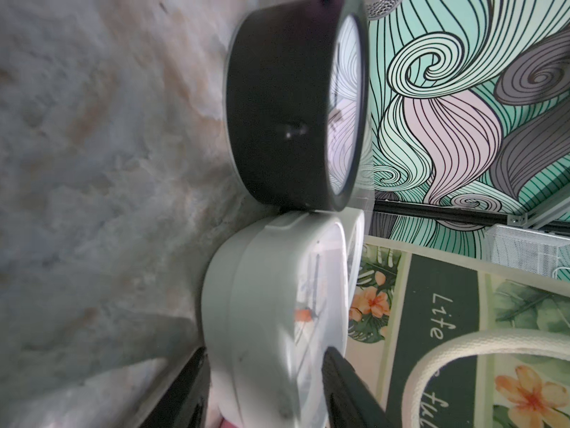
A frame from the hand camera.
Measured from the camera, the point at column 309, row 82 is 7.9 cm away.
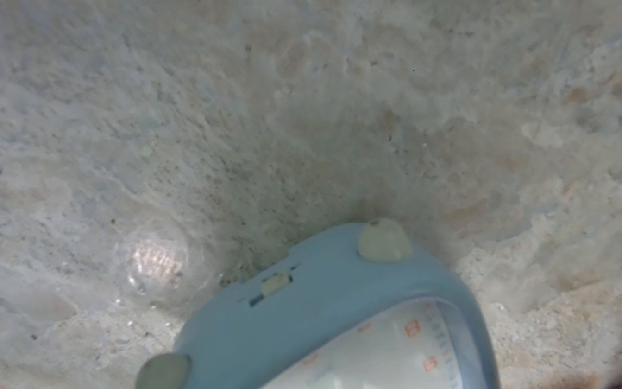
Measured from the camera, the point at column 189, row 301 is 11.2 cm away.
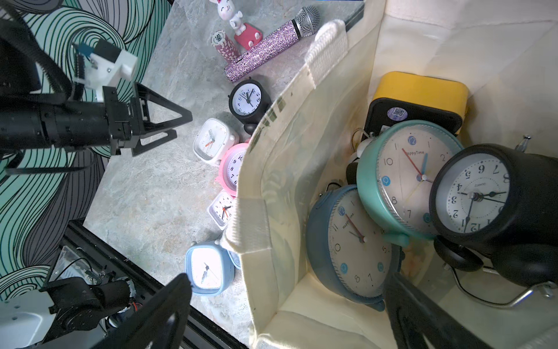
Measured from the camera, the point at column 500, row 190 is 15.1 cm away.
